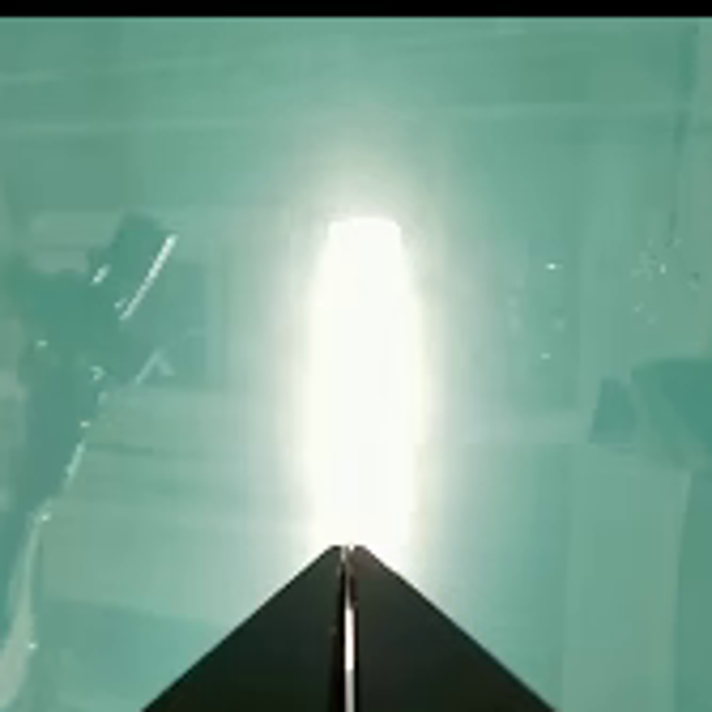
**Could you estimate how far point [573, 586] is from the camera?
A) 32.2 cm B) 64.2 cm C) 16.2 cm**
A) 32.2 cm

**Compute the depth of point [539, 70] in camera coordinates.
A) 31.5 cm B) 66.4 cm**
A) 31.5 cm

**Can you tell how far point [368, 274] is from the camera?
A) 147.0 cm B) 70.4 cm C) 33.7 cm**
C) 33.7 cm

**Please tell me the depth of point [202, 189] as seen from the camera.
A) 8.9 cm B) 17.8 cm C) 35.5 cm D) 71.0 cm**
C) 35.5 cm

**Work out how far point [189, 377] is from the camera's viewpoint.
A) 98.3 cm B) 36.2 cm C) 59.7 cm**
B) 36.2 cm

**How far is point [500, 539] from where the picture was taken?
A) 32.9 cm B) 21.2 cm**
A) 32.9 cm

